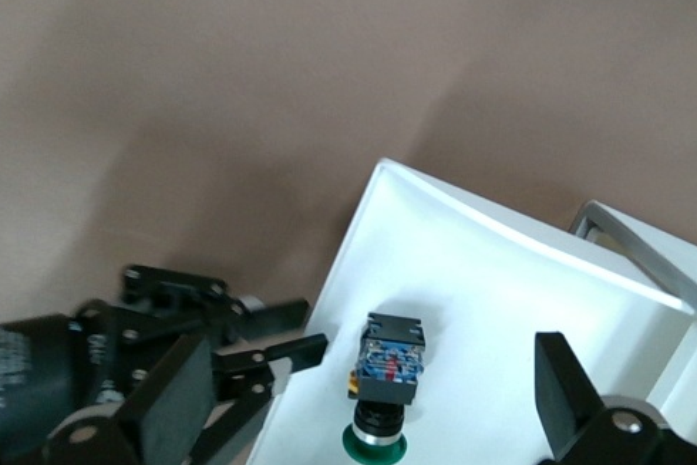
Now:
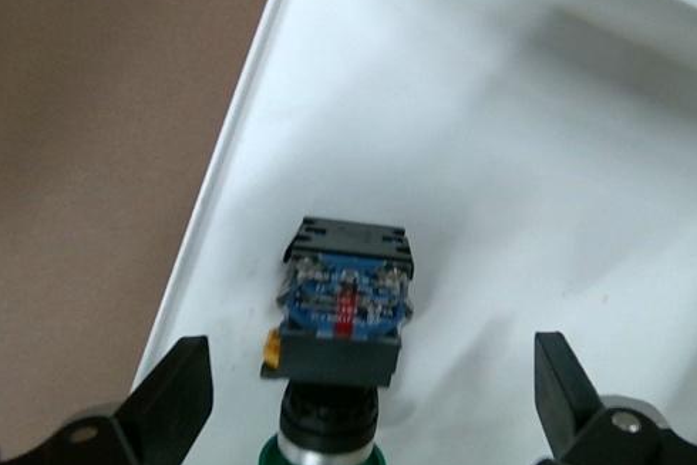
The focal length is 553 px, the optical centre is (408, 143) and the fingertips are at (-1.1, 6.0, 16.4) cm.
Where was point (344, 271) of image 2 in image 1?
[391, 349]
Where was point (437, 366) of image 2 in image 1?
[434, 395]
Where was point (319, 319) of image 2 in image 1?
[378, 371]
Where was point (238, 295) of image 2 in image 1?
[332, 352]
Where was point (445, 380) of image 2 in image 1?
[439, 403]
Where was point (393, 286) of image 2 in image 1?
[415, 356]
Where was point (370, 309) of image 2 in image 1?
[403, 367]
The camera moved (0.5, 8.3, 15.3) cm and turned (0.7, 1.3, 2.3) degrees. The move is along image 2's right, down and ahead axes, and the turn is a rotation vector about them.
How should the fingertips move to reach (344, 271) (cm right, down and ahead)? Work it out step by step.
In image 1: (391, 349)
Lens distortion: small
Corrected for the turn = (391, 349) rotated by (-0.7, -1.3, -2.3) degrees = (387, 358)
Disparity in y = 358 - 271 = 87 px
Pixels from centre = 358 - 143 = 215 px
Depth = (focal length · move down - pixels from centre · move ahead) / disparity = (553 · 8.3 - 215 · 15.3) / 87 = (4589.9 - 3289.5) / 87 = 1300.4 / 87 = 14.9 cm
Right of the camera = (x - centre x) · depth / focal length = (344 - 408) · 14.9 / 553 = -1.7 cm
Down from the camera = (y - centre y) · depth / focal length = (271 - 143) · 14.9 / 553 = 3.4 cm
From the fingertips = (right, down, depth) - fingertips = (-1.7, 3.4, 14.9) - (-1.1, 6.0, 16.4) = (-0.6, -2.6, -1.5) cm
Would closing now pinch that exact spot? no
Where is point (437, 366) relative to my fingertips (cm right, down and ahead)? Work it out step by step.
In image 1: (434, 395)
Lens distortion: small, but the point shifts too little to triangulate reliably
Depth ≈ 18.2 cm
Right of the camera = (x - centre x) · depth / focal length = (437 - 408) · 18.2 / 553 = 1.0 cm
Down from the camera = (y - centre y) · depth / focal length = (366 - 143) · 18.2 / 553 = 7.3 cm
From the fingertips = (right, down, depth) - fingertips = (1.0, 7.3, 18.2) - (-1.1, 6.0, 16.4) = (2.1, 1.3, 1.8) cm
Would closing now pinch that exact spot? no
